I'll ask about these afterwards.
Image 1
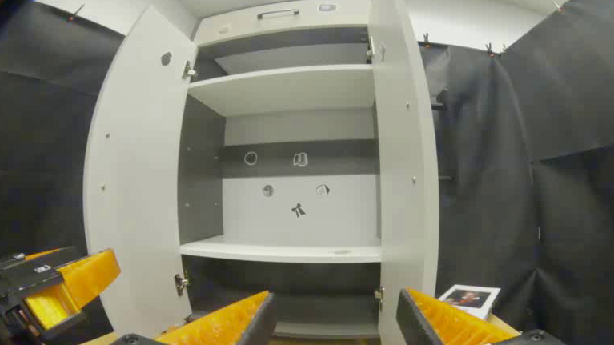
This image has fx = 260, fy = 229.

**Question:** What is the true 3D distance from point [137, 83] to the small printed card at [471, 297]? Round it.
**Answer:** 107 cm

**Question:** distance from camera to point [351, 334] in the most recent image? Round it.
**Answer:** 41 cm

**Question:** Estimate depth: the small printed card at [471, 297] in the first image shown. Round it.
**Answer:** 58 cm

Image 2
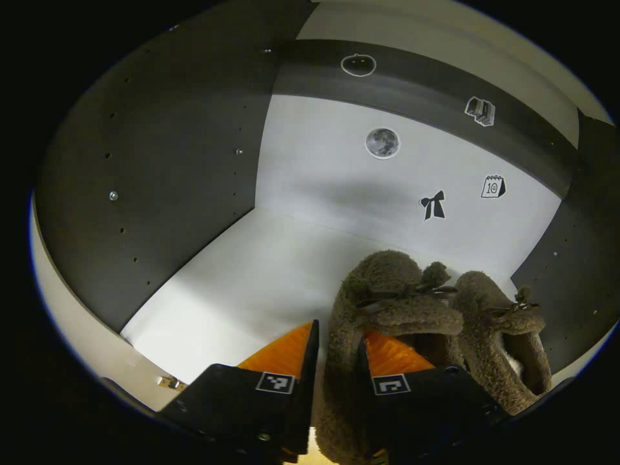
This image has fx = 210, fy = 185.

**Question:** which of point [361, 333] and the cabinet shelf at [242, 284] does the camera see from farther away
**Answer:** the cabinet shelf at [242, 284]

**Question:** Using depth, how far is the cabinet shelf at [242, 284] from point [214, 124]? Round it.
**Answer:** 19 cm

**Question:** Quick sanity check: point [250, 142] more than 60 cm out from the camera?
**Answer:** no

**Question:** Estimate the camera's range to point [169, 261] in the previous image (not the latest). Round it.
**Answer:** 48 cm

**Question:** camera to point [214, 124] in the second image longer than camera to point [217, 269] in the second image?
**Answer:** no

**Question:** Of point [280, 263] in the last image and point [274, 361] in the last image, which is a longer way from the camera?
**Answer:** point [280, 263] in the last image

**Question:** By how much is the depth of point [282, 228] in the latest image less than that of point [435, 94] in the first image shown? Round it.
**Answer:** 71 cm

